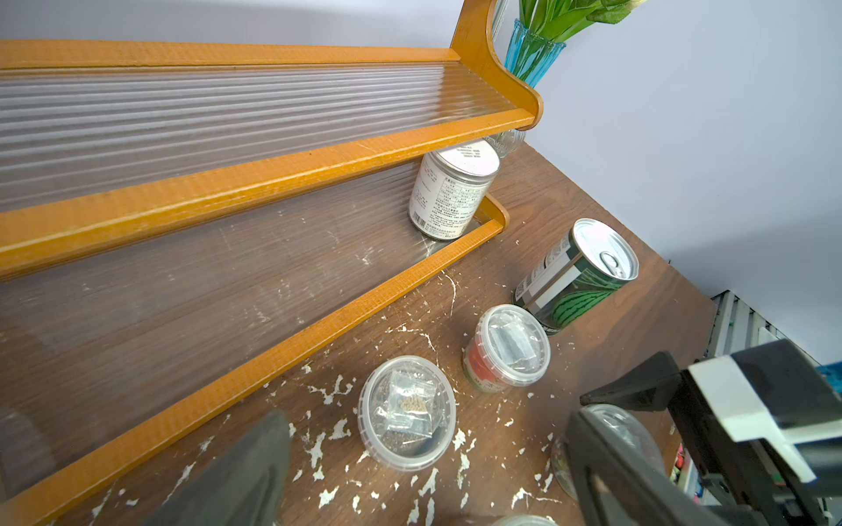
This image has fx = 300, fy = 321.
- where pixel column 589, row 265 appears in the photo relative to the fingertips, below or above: above
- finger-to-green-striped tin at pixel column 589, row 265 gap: 24.7 cm
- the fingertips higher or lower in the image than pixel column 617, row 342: lower
